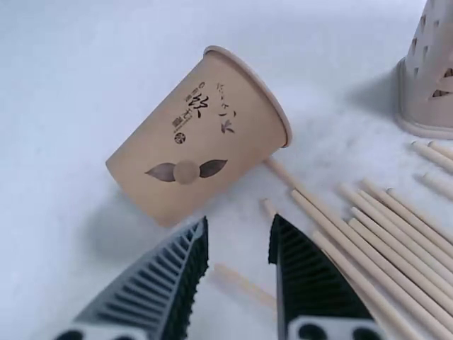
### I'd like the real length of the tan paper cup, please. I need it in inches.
3.0 inches

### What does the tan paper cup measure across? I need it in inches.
2.1 inches

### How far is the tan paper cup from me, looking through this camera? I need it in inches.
5.6 inches

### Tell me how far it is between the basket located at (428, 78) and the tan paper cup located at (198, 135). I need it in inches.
4.5 inches

